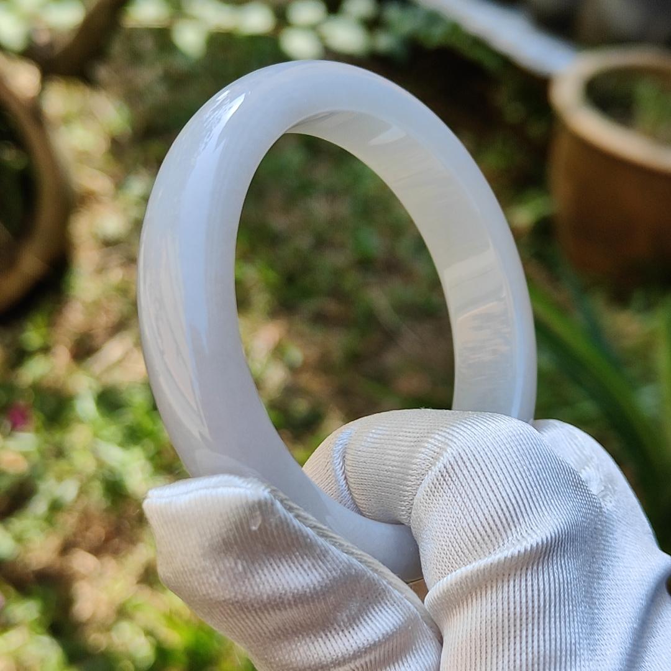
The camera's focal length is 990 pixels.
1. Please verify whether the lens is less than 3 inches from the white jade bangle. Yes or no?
no
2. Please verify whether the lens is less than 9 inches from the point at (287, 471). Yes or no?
yes
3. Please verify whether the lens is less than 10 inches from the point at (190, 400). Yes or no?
yes
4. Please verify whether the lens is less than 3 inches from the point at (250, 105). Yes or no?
no
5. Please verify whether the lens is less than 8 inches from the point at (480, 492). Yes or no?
yes
